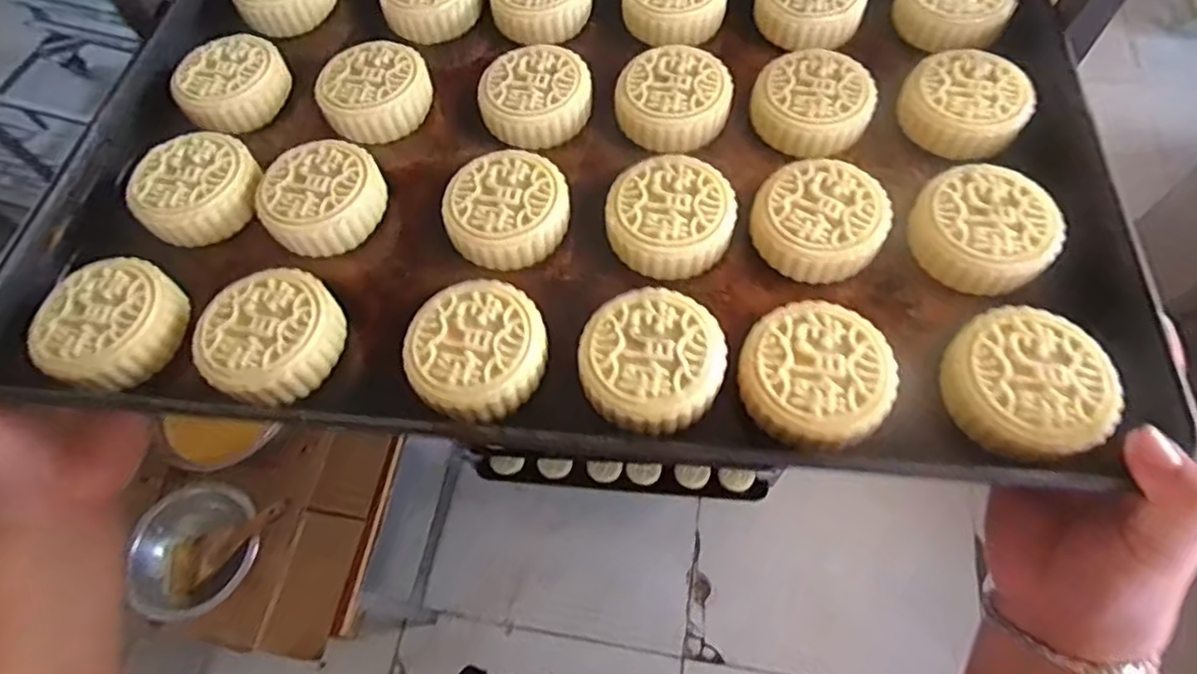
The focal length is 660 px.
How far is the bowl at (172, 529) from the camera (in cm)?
94.5
